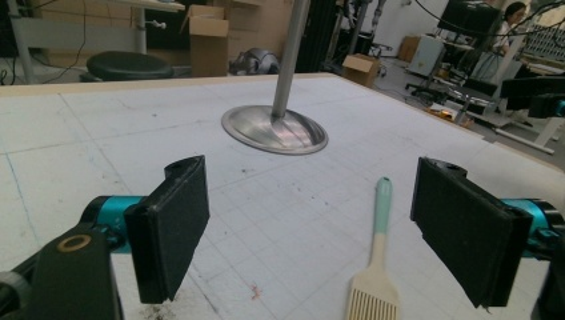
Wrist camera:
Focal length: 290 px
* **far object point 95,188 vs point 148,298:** point 95,188
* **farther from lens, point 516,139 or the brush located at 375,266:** point 516,139
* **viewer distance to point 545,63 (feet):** 10.2
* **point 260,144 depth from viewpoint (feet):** 1.1
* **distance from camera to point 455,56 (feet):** 11.8
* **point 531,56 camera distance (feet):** 10.5
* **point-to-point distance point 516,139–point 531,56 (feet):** 3.8
